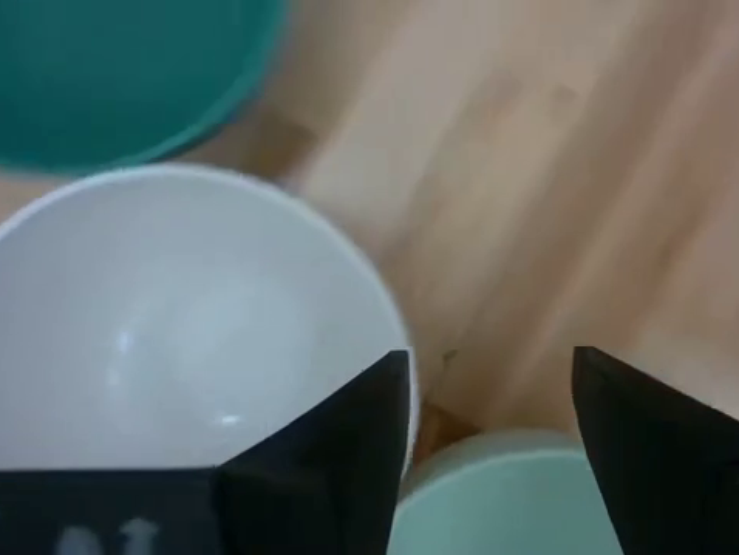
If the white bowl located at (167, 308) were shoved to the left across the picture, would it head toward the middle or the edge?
the edge
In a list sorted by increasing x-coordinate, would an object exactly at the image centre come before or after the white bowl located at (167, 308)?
after
